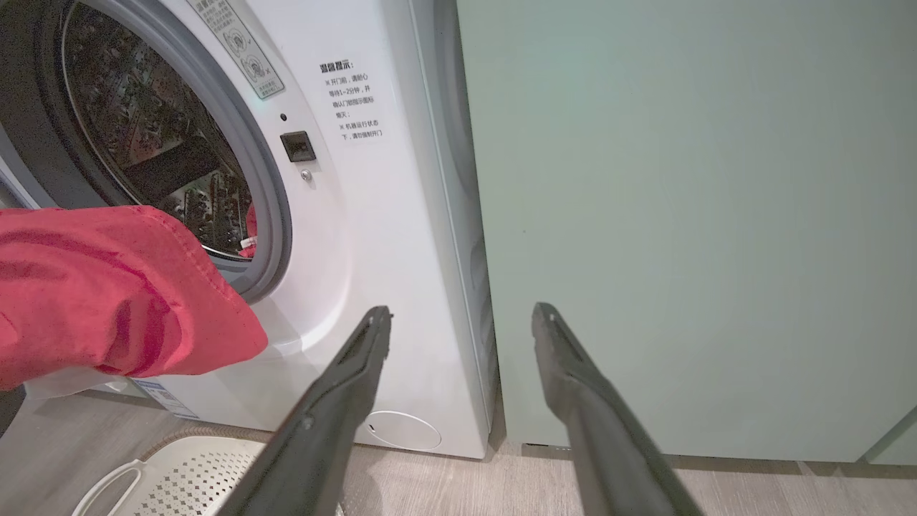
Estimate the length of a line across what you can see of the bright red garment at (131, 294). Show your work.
Real span ≈ 12.9 cm
Edges: (129, 206), (133, 376)
Span in pixels = √((133 − 129)² + (376 − 206)²) = 170 px
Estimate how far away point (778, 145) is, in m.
0.203
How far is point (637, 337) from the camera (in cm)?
31.3
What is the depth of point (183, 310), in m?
0.269
